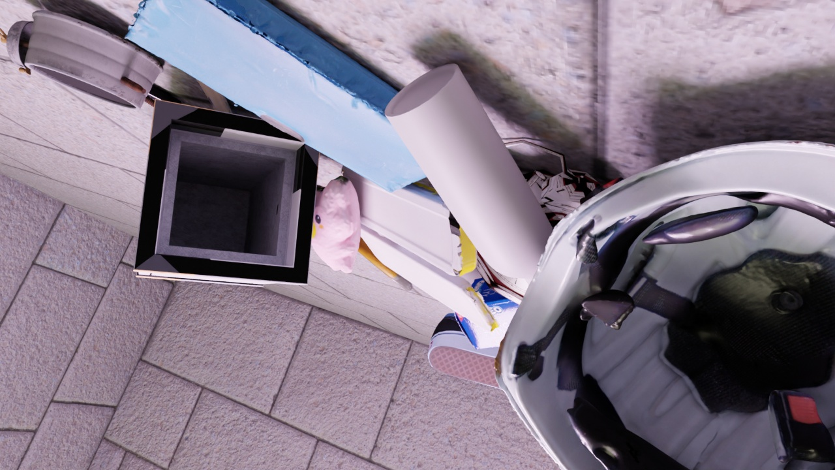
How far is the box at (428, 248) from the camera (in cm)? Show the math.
Edges: (343, 167), (494, 328)
True span ≈ 20.2 cm
Span in pixels = √((494 − 343)² + (328 − 167)²) = 221 px
Focal length ≈ 600 px
Distance = focal length × true span / span in pixels = 600 × 20.2 / 221 = 54.8 cm
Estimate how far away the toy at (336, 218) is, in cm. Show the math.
Edges: (341, 176), (334, 270)
True span ≈ 9.3 cm
Span in pixels = √((341 − 334)² + (270 − 176)²) = 94 px
Distance = focal length × true span / span in pixels = 600 × 9.3 / 94 = 59.4 cm
